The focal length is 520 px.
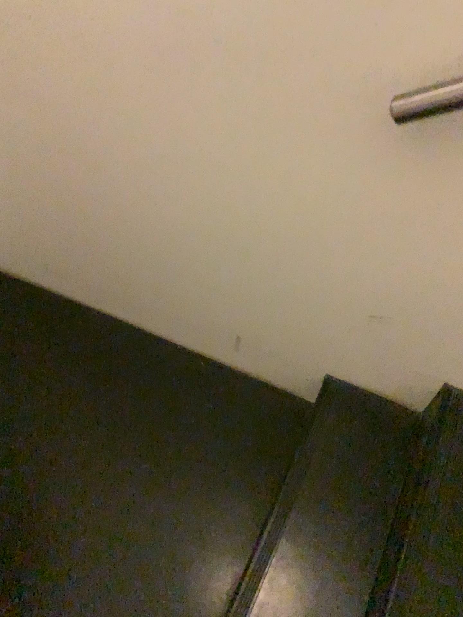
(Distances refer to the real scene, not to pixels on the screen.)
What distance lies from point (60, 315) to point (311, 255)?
1.01 metres

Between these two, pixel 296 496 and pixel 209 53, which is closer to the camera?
pixel 209 53

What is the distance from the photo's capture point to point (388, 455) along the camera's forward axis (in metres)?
1.30

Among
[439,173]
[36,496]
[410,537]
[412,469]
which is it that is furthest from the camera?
[36,496]

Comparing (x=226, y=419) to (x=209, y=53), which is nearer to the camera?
(x=209, y=53)

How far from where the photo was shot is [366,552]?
115cm

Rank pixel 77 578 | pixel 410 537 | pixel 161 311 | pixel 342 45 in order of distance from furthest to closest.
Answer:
pixel 161 311
pixel 77 578
pixel 410 537
pixel 342 45

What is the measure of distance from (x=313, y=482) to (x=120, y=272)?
80 centimetres

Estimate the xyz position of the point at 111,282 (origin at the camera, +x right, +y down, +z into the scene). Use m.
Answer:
(-0.37, -0.06, 1.61)

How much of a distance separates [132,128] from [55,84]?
19cm

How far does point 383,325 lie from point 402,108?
0.55 metres

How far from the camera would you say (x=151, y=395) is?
159 cm

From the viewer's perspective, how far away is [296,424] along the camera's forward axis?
1522 millimetres

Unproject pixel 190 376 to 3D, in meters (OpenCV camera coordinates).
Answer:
(-0.13, 0.23, 1.63)

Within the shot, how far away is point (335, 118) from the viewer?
88 centimetres

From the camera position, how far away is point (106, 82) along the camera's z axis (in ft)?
3.41

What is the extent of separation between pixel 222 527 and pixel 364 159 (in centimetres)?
99

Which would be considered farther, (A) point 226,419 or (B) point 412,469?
(A) point 226,419

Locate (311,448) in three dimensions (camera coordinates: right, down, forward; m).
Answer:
(0.20, 0.37, 1.31)

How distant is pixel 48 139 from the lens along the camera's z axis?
1269mm

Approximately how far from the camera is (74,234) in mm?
1510

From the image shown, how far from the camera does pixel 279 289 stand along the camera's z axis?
1277mm

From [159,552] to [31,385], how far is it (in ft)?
2.12
